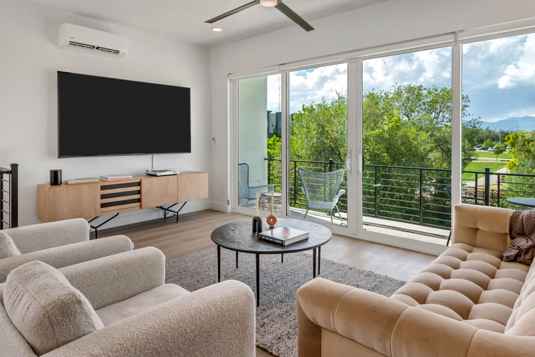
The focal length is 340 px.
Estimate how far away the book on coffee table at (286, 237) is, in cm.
246.3
